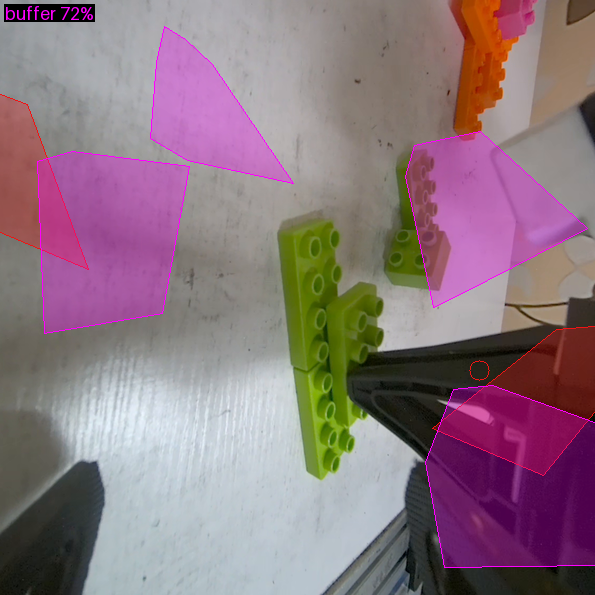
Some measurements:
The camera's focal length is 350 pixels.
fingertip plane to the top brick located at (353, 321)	7.8 cm
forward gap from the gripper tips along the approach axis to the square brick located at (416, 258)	14.3 cm
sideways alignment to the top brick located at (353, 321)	4.6 cm right
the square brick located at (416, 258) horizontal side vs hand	right
